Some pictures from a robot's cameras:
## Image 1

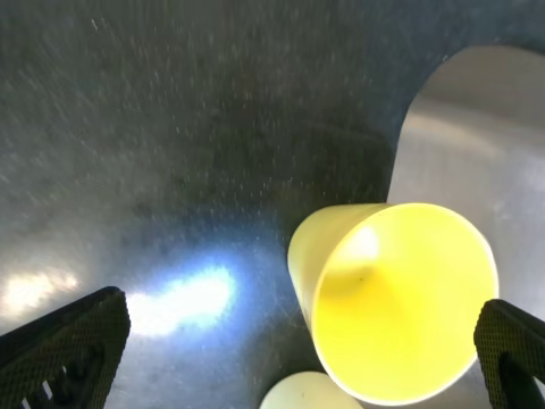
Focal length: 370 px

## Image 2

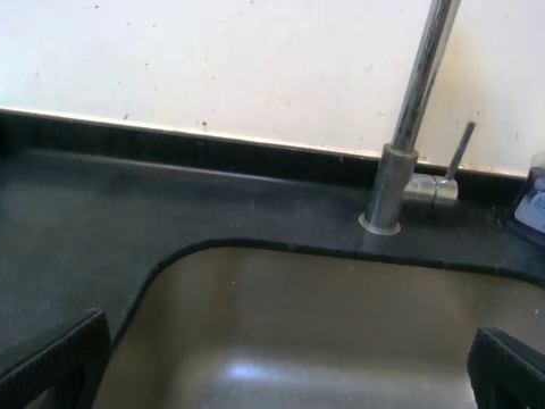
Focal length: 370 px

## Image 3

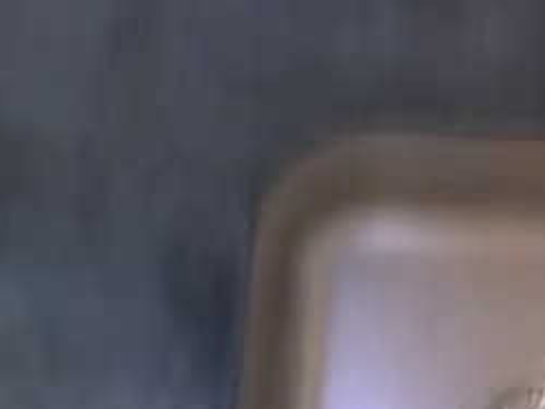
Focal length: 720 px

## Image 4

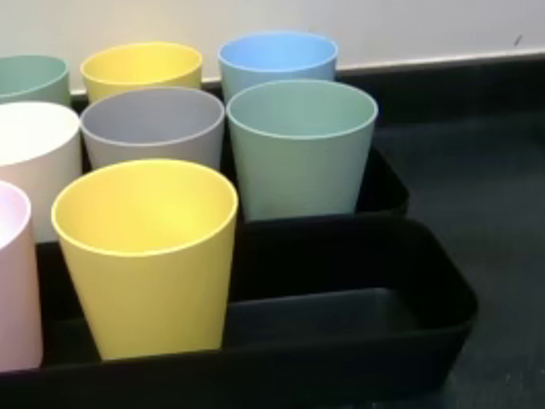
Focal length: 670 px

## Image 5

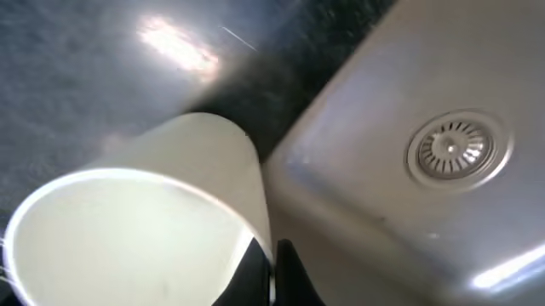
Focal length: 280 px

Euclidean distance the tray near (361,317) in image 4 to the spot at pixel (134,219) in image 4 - 12.1 centimeters
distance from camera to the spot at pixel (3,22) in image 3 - 46.5 centimeters
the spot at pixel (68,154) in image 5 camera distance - 17.2 centimeters
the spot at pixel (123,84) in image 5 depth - 14.4 centimeters
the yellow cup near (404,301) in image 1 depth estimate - 18.2 centimeters
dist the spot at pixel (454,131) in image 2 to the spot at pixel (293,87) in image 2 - 20.9 centimeters
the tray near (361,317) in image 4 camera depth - 33.1 centimeters
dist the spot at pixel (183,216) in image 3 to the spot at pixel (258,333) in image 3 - 7.9 centimeters
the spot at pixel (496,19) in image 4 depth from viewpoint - 50.0 centimeters
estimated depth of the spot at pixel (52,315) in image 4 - 32.2 centimeters
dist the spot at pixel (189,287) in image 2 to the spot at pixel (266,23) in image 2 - 29.1 centimeters
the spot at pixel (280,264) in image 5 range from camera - 7.9 centimeters
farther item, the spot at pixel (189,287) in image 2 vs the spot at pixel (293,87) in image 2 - the spot at pixel (293,87) in image 2
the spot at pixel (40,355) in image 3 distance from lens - 40.9 centimeters
